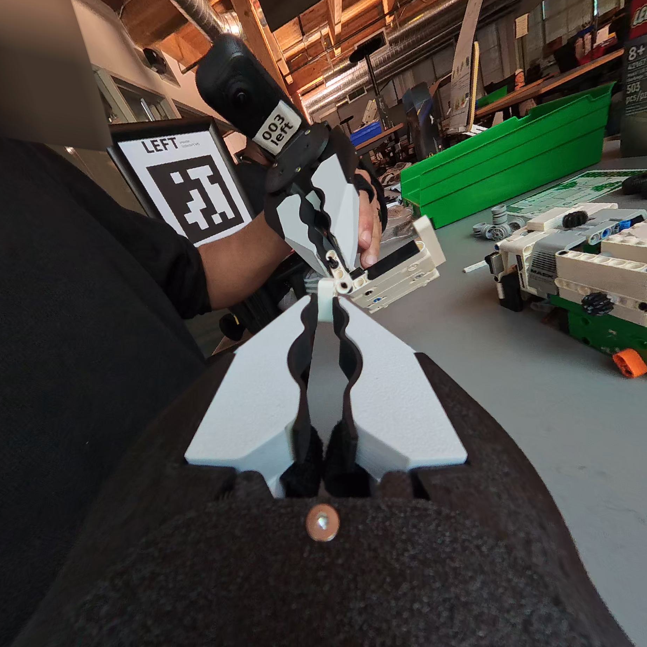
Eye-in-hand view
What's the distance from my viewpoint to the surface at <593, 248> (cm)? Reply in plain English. Along the camera's viewing axis, the surface at <593, 248> is 18.6cm out.
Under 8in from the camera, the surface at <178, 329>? No.
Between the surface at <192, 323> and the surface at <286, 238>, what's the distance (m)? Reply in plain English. The estimated distance from the surface at <286, 238> to the surface at <192, 323> is 3.258m.
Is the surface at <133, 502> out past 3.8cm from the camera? Yes.
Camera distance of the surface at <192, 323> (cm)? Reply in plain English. Seen from the camera, the surface at <192, 323> lies at a depth of 314.9cm.
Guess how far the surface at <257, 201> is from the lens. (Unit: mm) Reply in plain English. The camera sees the surface at <257, 201> at a depth of 1057mm.
